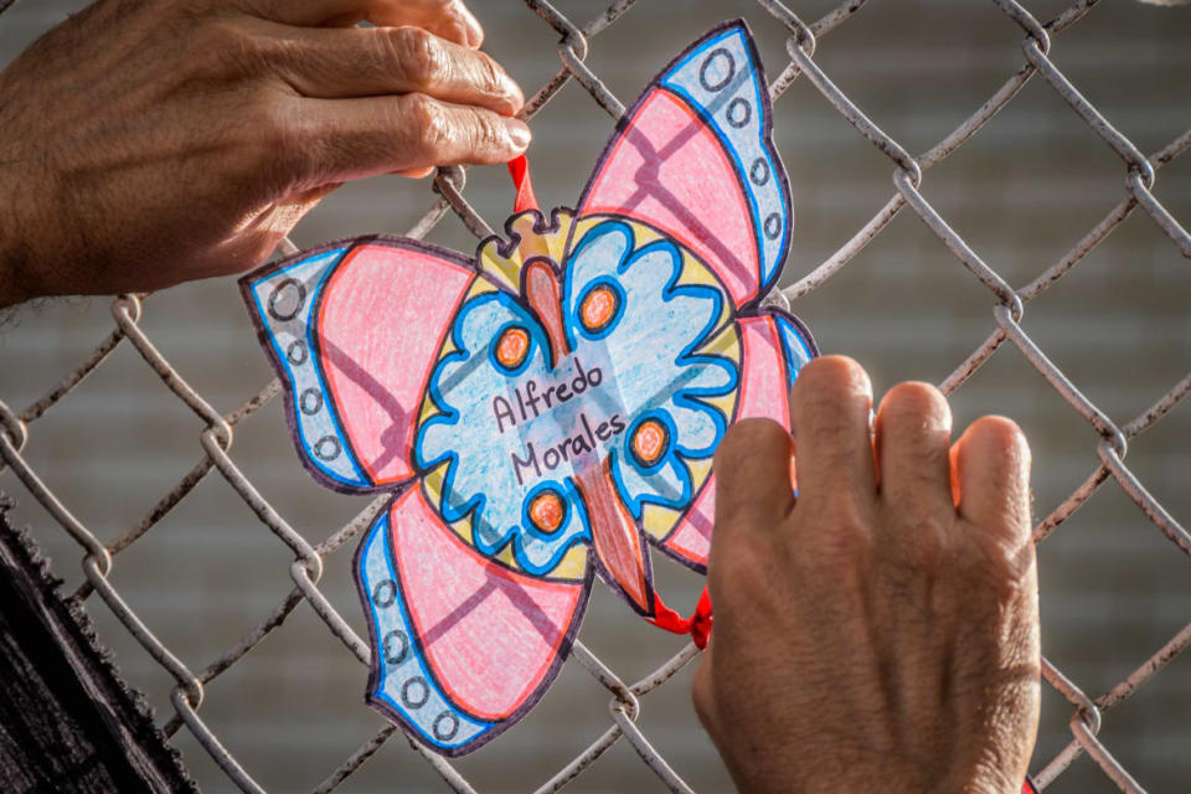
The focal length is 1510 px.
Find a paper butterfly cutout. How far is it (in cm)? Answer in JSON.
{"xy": [544, 393], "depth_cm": 44.8}
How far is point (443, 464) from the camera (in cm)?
46.0
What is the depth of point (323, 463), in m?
0.464
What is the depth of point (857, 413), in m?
0.389
